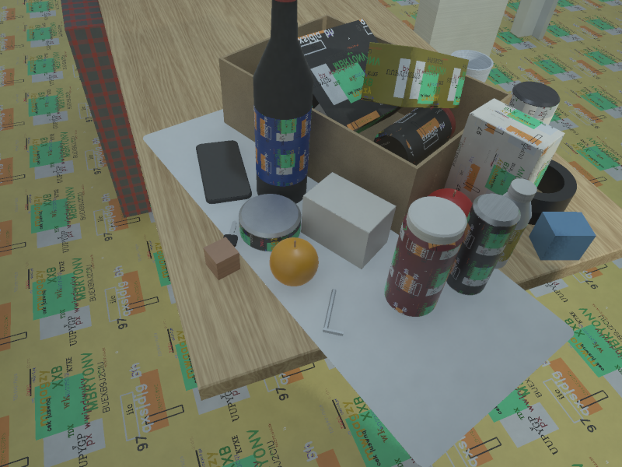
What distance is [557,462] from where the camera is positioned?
126.4 centimetres

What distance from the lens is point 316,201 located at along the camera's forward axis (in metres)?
0.63

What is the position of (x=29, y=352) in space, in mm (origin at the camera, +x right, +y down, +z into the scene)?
(-805, 342, 1393)

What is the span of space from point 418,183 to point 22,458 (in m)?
1.19

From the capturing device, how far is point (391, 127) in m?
0.74

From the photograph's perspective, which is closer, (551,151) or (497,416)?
(551,151)

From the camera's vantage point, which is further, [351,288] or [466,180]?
[466,180]

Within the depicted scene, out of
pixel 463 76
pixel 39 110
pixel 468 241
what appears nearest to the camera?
pixel 468 241

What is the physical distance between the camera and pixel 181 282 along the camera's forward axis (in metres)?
0.61

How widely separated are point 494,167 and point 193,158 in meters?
0.46

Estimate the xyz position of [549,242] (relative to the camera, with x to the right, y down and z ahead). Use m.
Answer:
(0.320, 0.012, 0.652)

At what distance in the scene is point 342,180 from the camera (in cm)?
65.8

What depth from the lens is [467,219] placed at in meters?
0.56

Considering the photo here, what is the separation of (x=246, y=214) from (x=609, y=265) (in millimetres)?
1604

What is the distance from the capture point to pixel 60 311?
1492 mm

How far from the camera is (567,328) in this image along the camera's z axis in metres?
0.60

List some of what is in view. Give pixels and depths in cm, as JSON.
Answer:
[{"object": "jar", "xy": [418, 133], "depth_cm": 74.0}, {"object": "key", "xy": [232, 235], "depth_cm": 66.9}, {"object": "box", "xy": [347, 219], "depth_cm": 60.8}, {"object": "block", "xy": [561, 236], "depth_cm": 63.9}]

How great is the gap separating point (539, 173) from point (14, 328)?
4.839 ft
